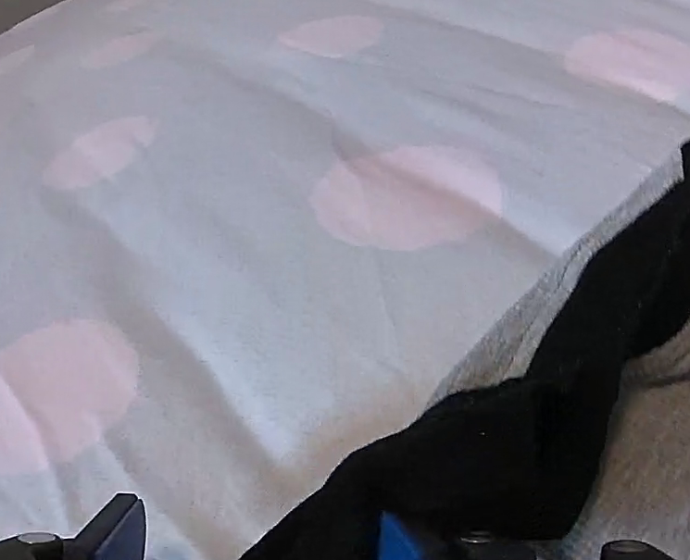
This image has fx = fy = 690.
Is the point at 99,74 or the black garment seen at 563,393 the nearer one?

the black garment seen at 563,393

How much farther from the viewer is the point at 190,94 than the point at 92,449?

18.3 centimeters

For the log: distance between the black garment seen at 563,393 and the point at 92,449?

13.3 centimeters

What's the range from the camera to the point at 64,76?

48.0 centimeters

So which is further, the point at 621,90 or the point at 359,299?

the point at 621,90

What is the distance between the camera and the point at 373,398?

18.3 centimeters

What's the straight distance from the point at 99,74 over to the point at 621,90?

34.8 centimeters

